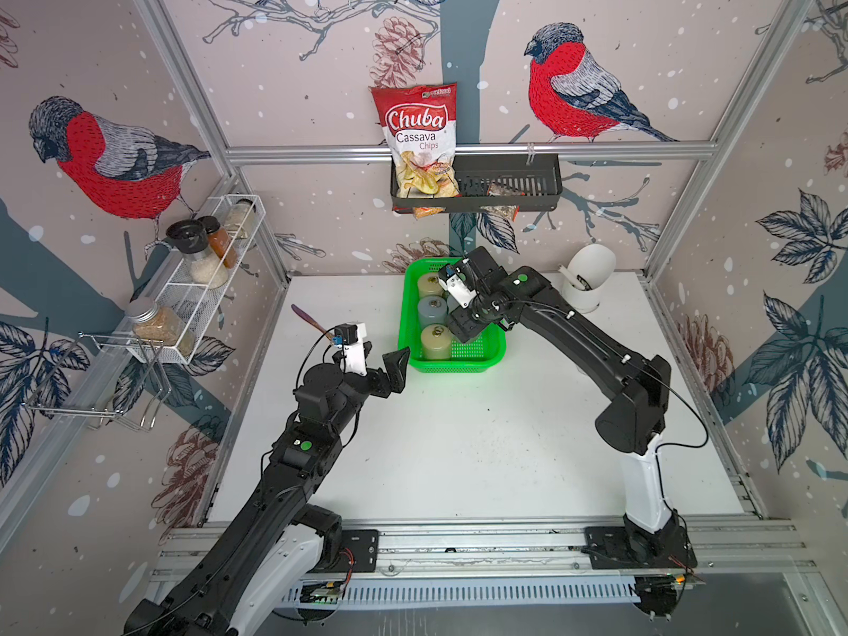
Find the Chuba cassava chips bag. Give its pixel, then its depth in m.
(419, 121), 0.825 m
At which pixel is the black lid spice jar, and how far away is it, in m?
(188, 237), 0.690 m
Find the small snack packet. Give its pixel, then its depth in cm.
(511, 212), 91.0 cm
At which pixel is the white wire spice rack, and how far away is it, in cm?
(104, 376), 59.0 cm
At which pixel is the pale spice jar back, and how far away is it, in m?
(240, 216), 0.873 m
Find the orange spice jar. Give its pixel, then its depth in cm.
(219, 240), 76.5 cm
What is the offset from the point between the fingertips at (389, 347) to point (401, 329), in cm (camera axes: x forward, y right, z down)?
21.8, -0.3, -2.2
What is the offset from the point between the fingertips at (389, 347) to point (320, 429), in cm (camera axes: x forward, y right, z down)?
-18.1, -7.7, 10.4
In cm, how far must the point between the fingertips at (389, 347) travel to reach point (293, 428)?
23.3
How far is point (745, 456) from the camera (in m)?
0.896
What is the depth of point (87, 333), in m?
0.603
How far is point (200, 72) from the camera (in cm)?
81.8
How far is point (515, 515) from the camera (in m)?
0.801
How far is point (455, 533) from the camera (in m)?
0.776
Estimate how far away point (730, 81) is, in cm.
85.3
